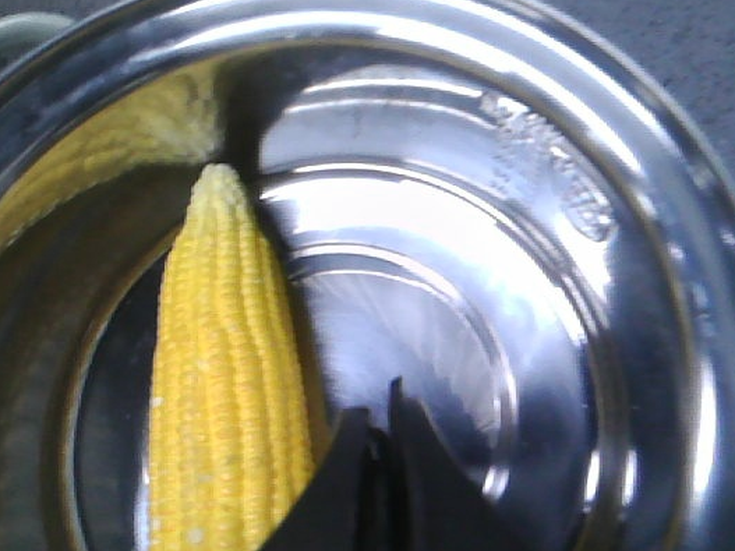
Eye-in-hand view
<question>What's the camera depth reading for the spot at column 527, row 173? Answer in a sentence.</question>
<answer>The estimated depth of the spot at column 527, row 173 from the camera is 21.6 centimetres.</answer>
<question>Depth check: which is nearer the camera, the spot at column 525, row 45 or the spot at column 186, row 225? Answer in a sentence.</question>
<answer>Measured from the camera, the closer of the spot at column 525, row 45 and the spot at column 186, row 225 is the spot at column 525, row 45.</answer>
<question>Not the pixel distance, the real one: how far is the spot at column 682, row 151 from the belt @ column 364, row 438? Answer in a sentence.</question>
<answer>No belt in view, so I can't say.</answer>
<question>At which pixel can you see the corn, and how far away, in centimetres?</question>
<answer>column 226, row 410, 20.1 centimetres</answer>
